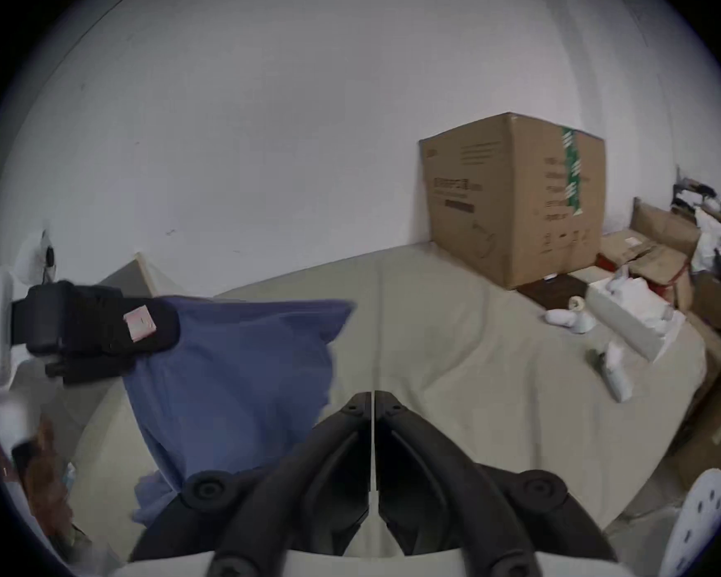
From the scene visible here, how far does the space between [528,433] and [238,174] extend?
4.062 feet

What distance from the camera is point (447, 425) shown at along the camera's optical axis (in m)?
0.303

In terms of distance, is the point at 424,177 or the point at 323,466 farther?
the point at 424,177

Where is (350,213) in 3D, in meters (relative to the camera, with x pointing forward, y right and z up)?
(1.026, -0.046, 0.337)

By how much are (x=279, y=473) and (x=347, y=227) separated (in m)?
1.053

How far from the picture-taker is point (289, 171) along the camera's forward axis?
90.6 centimetres

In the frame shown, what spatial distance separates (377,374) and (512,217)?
51.8 centimetres

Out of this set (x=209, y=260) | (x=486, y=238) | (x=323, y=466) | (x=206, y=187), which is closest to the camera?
(x=323, y=466)

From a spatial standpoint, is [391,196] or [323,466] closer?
[323,466]

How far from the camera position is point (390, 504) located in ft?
0.241

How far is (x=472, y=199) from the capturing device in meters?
0.680

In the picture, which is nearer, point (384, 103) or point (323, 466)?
point (323, 466)

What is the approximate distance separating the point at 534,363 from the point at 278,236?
104.3 cm

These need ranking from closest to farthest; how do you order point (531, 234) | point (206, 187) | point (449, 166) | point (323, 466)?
point (323, 466) < point (531, 234) < point (449, 166) < point (206, 187)

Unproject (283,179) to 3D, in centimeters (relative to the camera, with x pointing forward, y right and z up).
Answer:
(91.6, -33.6, 47.4)

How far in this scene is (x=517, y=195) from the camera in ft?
1.580

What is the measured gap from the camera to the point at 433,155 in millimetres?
852

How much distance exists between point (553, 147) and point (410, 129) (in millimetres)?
652

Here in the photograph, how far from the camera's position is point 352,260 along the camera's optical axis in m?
1.047

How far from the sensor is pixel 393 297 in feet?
2.249

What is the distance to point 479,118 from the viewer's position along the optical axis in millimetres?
879

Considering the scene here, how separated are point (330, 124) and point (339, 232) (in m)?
0.493

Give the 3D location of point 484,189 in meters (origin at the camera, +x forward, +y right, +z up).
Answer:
(0.603, 0.368, 0.304)
